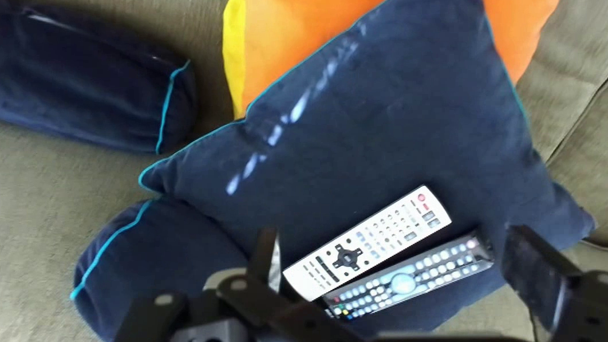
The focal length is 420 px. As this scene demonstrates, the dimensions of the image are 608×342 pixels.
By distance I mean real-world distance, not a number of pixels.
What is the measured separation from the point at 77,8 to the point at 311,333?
68.2cm

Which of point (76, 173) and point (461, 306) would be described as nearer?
point (461, 306)

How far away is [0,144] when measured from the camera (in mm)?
593

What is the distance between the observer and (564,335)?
0.276 feet

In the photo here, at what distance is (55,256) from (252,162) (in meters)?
0.306

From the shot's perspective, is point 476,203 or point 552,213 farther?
point 552,213

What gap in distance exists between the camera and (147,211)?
0.472m

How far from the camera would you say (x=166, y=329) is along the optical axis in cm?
9.6

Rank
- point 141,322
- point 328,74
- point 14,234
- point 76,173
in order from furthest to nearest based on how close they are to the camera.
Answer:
point 76,173, point 14,234, point 328,74, point 141,322

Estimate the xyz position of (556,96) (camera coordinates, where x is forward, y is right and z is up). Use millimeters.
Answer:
(742, 450, 132)

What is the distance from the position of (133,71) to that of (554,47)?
0.662 metres

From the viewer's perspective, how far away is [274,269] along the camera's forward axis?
138mm

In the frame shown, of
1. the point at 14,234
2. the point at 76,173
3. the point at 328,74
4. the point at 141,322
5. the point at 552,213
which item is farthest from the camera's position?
the point at 76,173

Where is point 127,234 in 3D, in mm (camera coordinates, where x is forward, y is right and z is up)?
(452, -188, -68)

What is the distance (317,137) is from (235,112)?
0.900 feet

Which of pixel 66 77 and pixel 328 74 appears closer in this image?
pixel 328 74

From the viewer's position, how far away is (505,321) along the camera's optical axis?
747mm

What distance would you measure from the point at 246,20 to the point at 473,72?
0.930 feet

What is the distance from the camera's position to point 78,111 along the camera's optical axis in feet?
1.932

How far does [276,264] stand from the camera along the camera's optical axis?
142 mm

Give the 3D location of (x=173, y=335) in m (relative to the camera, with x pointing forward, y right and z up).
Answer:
(0.097, -0.030, -0.038)

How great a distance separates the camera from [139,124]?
1.990 ft

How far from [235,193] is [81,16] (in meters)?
0.359
